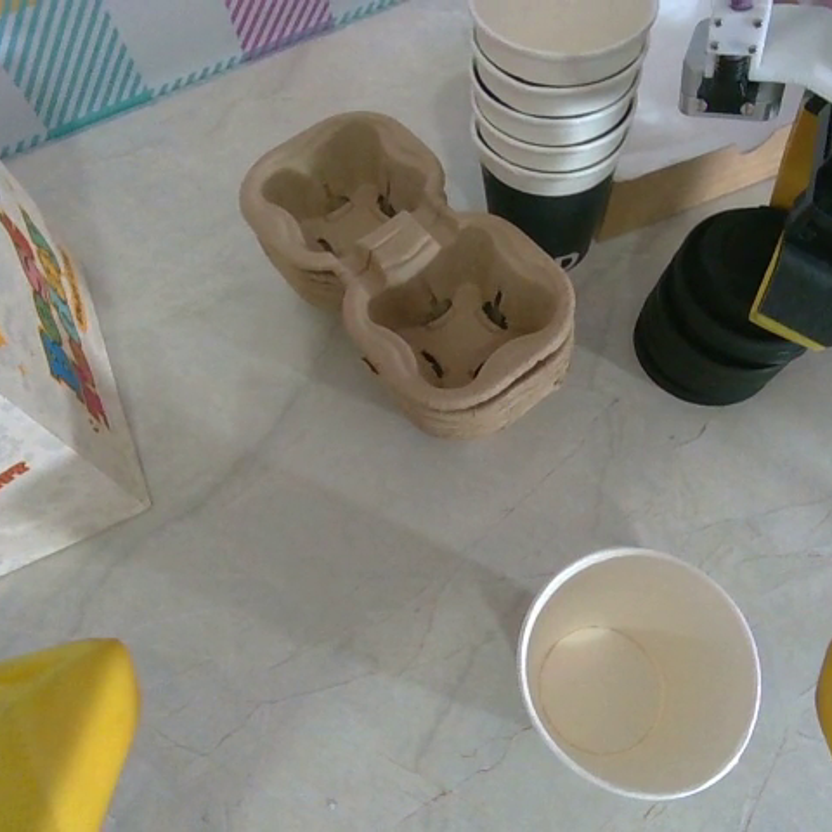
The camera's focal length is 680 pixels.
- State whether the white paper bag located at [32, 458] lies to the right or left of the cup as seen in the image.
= left
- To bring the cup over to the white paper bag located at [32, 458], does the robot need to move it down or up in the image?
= down
